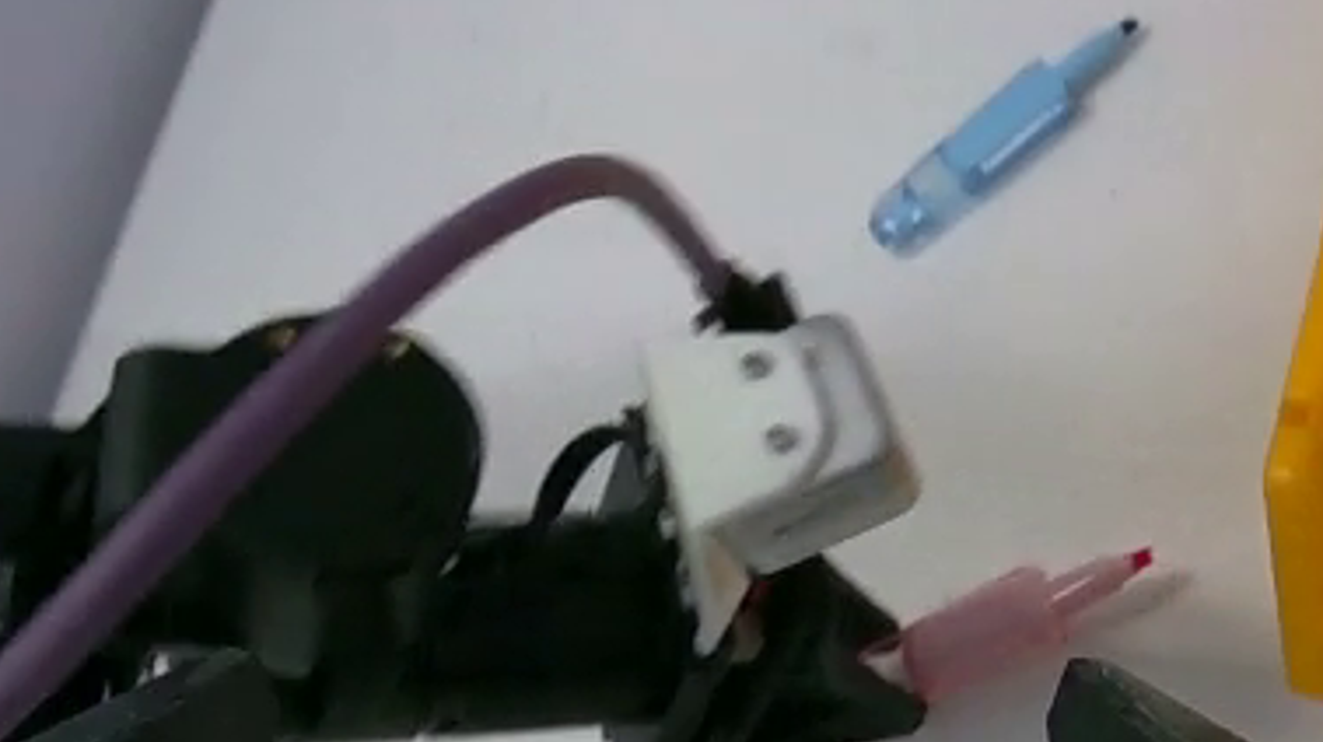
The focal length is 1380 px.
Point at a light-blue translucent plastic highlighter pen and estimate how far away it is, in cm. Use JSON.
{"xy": [1037, 103], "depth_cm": 47.4}
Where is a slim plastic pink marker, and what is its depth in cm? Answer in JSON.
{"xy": [1020, 614], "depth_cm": 41.1}
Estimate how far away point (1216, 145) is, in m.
0.441
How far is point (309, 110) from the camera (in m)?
0.789
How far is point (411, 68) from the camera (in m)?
0.741
